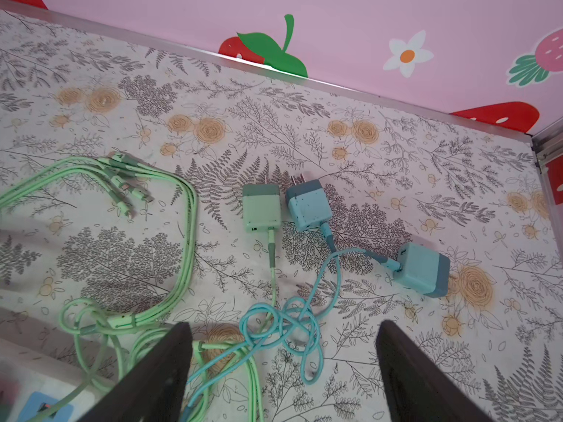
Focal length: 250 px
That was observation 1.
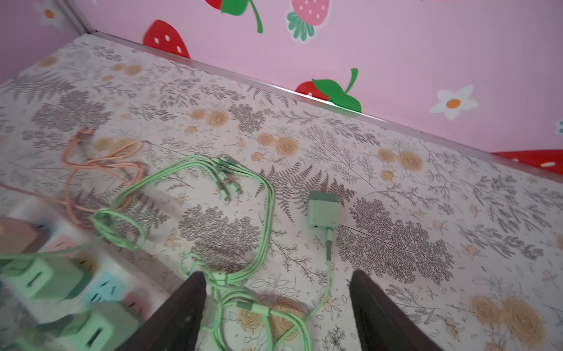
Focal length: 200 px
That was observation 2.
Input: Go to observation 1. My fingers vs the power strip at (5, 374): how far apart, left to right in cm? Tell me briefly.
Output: Best guess: 20.9 centimetres to the left.
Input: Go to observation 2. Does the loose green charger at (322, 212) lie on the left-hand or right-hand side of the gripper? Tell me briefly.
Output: Easy: right.
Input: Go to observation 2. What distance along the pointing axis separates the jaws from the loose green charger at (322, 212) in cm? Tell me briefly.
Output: Around 15.4 centimetres forward.
